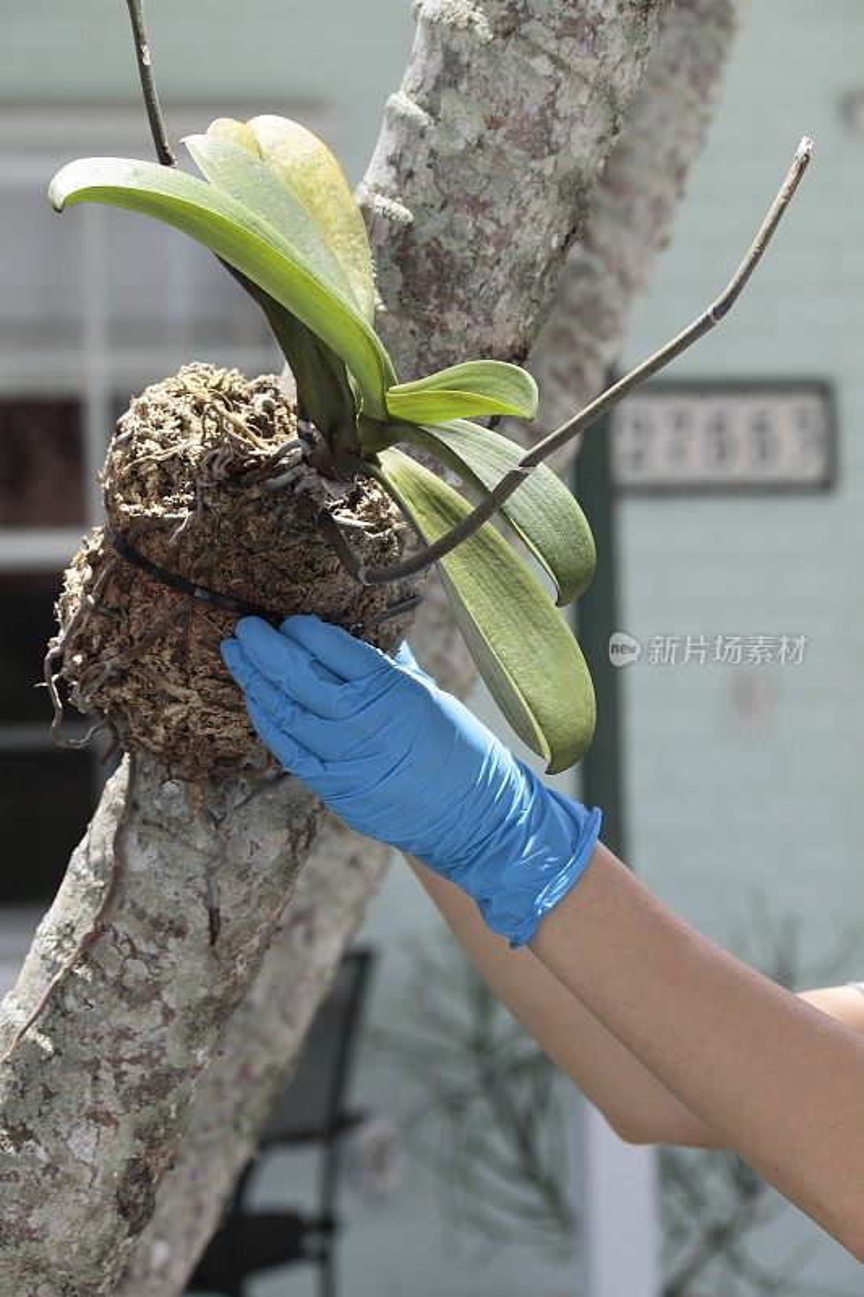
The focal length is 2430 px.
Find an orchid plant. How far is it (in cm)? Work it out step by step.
Position in the image: (372, 409)
Edge pixels: (196, 136), (590, 735)
Span in pixels = √((590 - 196)² + (735 - 136)²) = 717 px
Physical span ≈ 32.5 cm
Distance = focal length × physical span / span in pixels = 2430 × 32.5 / 717 = 110.1 cm
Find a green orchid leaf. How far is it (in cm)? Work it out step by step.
Position in the image: (237, 252)
Edge pixels: (88, 158), (393, 372)
Span in pixels = √((393 - 88)² + (372 - 158)²) = 373 px
Physical span ≈ 15.7 cm
Distance = focal length × physical span / span in pixels = 2430 × 15.7 / 373 = 102.3 cm
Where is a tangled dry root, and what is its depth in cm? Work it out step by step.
Position in the image: (216, 547)
Edge pixels: (132, 748), (281, 388)
Span in pixels = √((281 - 132)² + (748 - 388)²) = 390 px
Physical span ≈ 18.5 cm
Distance = focal length × physical span / span in pixels = 2430 × 18.5 / 390 = 115.3 cm
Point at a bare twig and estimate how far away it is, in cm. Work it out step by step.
Position in the image: (590, 409)
Edge pixels: (362, 584), (809, 156)
Span in pixels = √((809 - 362)² + (584 - 156)²) = 619 px
Physical span ≈ 25.5 cm
Distance = focal length × physical span / span in pixels = 2430 × 25.5 / 619 = 100.1 cm
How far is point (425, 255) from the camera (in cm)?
122.0
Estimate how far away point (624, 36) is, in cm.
120.0
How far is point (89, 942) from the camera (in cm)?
117.5
